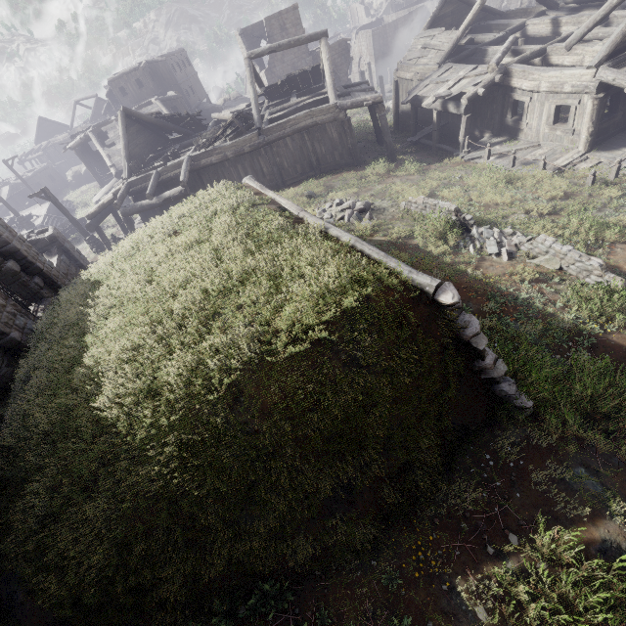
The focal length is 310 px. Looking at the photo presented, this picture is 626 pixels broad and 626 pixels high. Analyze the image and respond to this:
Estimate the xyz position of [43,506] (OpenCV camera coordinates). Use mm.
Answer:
(-3440, 2466, 3996)

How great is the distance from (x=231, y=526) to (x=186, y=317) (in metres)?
2.99

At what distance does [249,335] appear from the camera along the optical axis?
14.0ft

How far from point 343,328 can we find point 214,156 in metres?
18.4

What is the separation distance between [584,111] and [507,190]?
4639 mm

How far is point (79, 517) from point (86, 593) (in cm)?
87

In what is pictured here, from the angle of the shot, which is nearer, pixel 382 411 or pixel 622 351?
pixel 382 411

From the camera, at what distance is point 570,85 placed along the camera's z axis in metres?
13.3

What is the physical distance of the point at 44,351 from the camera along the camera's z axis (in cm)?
623

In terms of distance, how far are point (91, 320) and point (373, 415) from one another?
5454 millimetres

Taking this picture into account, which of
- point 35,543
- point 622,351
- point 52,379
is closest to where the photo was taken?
point 35,543

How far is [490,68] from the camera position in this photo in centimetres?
1552

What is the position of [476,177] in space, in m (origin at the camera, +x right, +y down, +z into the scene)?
(7.54, -6.23, 14.40)

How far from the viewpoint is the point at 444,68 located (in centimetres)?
1839

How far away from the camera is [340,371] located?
13.9ft

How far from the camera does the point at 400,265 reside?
484cm

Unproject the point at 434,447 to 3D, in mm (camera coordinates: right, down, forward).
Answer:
(1837, 2029, 4723)

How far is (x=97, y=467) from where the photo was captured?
3.96 metres

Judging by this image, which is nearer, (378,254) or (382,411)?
(382,411)

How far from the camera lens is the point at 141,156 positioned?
67.5ft

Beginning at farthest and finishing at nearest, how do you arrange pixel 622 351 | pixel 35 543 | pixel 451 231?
pixel 451 231, pixel 622 351, pixel 35 543

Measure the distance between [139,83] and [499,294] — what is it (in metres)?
48.9

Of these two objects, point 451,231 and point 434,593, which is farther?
point 451,231
